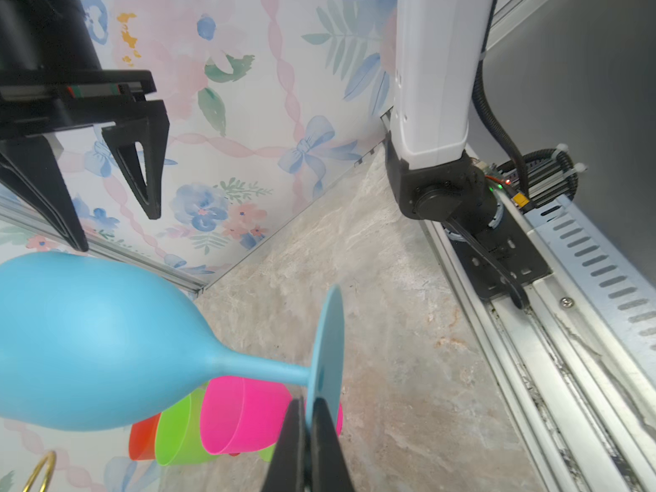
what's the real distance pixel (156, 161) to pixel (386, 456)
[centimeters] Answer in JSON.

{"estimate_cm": 36.8}

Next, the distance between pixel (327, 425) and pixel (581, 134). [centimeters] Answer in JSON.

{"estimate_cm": 40.8}

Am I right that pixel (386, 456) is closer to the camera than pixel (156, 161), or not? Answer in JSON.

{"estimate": false}

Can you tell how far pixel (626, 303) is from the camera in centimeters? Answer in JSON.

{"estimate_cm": 25.7}

